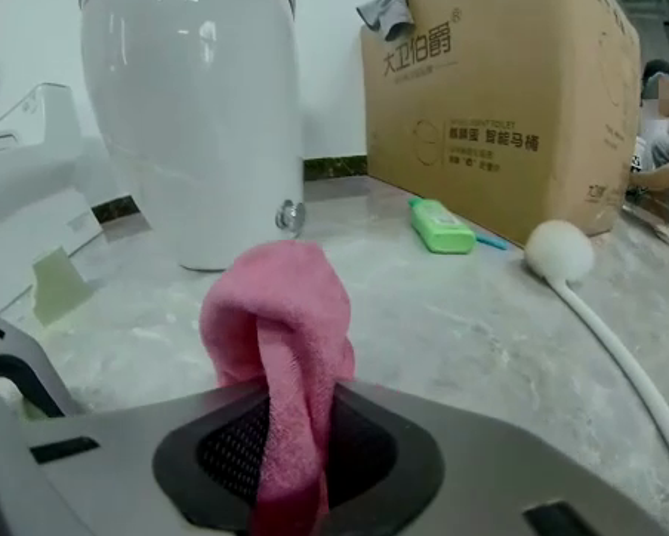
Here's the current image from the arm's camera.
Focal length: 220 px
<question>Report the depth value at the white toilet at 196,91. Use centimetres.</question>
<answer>17.5 cm.</answer>
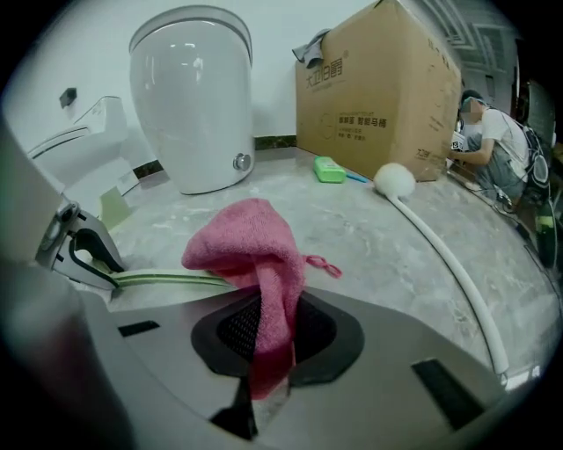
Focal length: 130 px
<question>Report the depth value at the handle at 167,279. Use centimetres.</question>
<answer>14.4 cm.</answer>
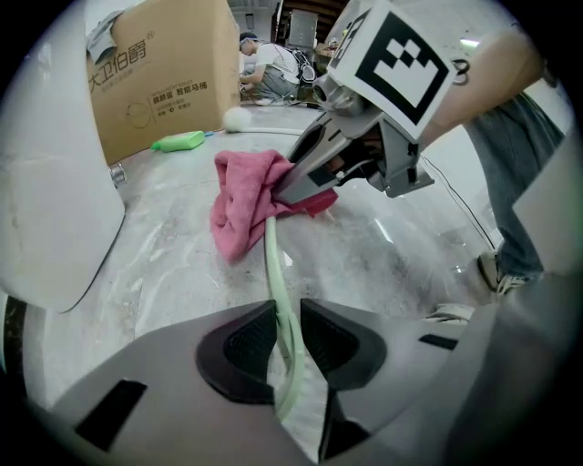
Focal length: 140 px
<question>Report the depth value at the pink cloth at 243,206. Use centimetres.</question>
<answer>11.8 cm.</answer>
